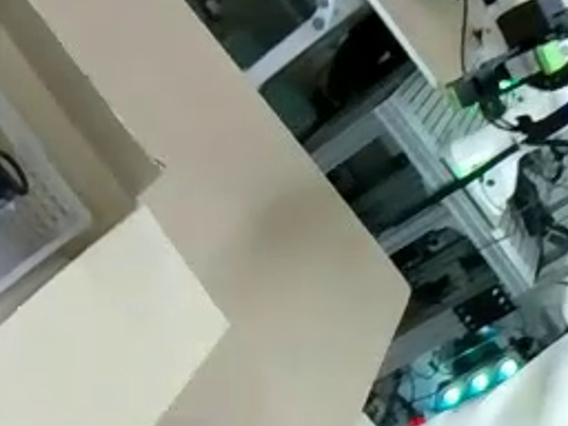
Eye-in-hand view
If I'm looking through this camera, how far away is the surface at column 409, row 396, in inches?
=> It's roughly 93.6 in from the lens.
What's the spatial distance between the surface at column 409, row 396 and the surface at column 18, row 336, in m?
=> They're about 2.020 m apart.
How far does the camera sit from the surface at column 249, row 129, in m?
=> The depth is 1.027 m.
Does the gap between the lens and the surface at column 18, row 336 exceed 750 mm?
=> no
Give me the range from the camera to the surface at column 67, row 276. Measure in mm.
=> It's about 551 mm away.
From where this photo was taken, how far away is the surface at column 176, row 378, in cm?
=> It's 57.6 cm away.
